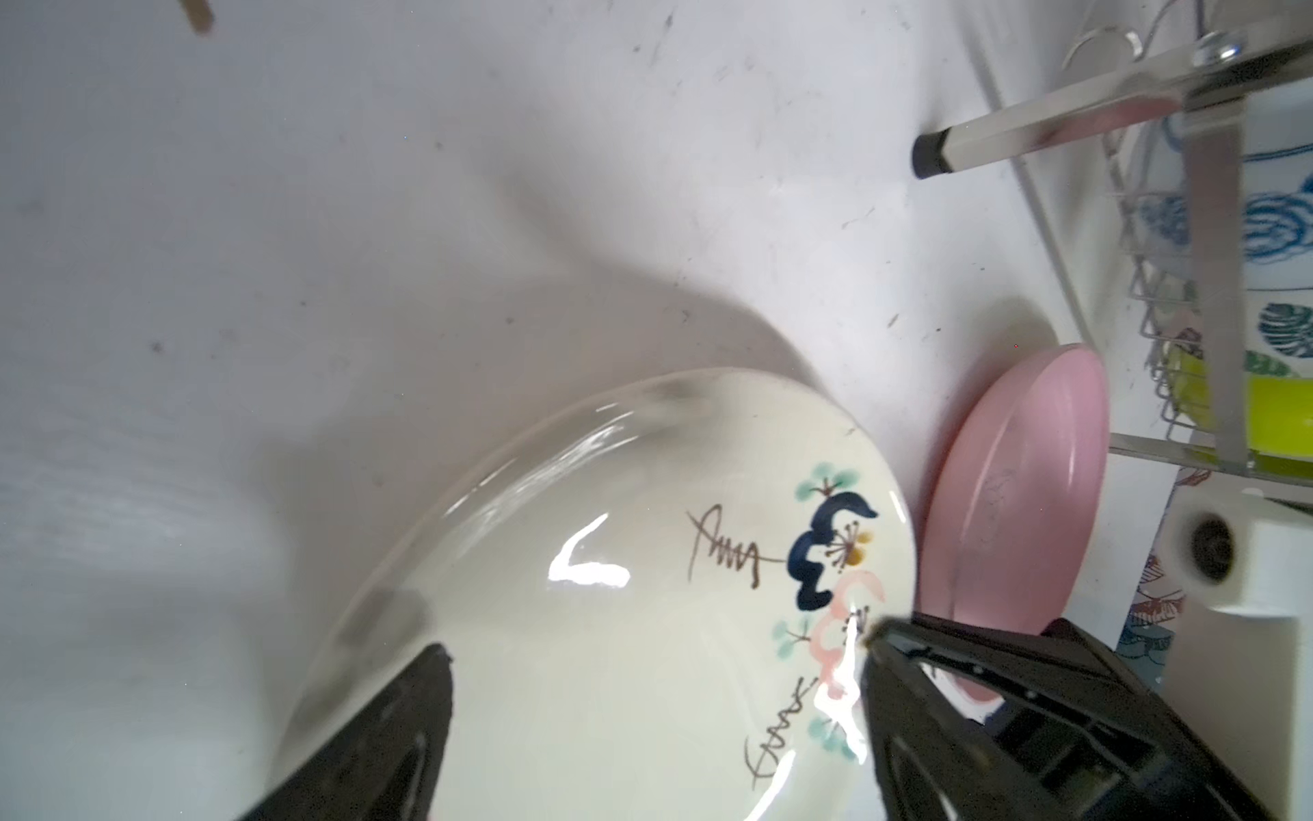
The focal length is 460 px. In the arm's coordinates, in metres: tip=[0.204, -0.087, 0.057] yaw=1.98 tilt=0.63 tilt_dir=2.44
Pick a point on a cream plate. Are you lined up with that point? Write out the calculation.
Cream plate: pixel (654, 571)
Spot straight below the gripper: (571, 575)
Error right in the picture ≈ 0.026 m
Error up in the picture ≈ -0.006 m
Picture right, in the arm's axes = (cos(yaw), sin(yaw)) = (cos(1.98), sin(1.98)) = (-0.398, 0.917)
Picture up, in the arm's axes = (-sin(yaw), cos(yaw)) = (-0.917, -0.398)
Move = error right × picture right + error up × picture up = 0.026 × (-0.398, 0.917) + (-0.006) × (-0.917, -0.398) = (-0.005, 0.026) m
New position = tip + move = (0.204, -0.087) + (-0.005, 0.026) = (0.199, -0.061) m
Distance to move = √((-0.005)² + 0.026²) = 0.026 m
Lined up (within 0.02 m)? 0.026 ≥ 0.02, so no
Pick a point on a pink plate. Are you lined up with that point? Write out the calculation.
Pink plate: pixel (1055, 460)
Spot straight below the gripper: (571, 575)
Error right in the picture ≈ 0.337 m
Error up in the picture ≈ -0.027 m (measured parallel to the ground, though from here the point appears above the landing spot)
Picture right, in the arm's axes = (cos(yaw), sin(yaw)) = (cos(1.98), sin(1.98)) = (-0.398, 0.917)
Picture up, in the arm's axes = (-sin(yaw), cos(yaw)) = (-0.917, -0.398)
Move = error right × picture right + error up × picture up = 0.337 × (-0.398, 0.917) + (-0.027) × (-0.917, -0.398) = (-0.109, 0.320) m
New position = tip + move = (0.204, -0.087) + (-0.109, 0.320) = (0.095, 0.233) m
Distance to move = √((-0.109)² + 0.320²) = 0.338 m
Lined up (within 0.02 m)? 0.338 ≥ 0.02, so no
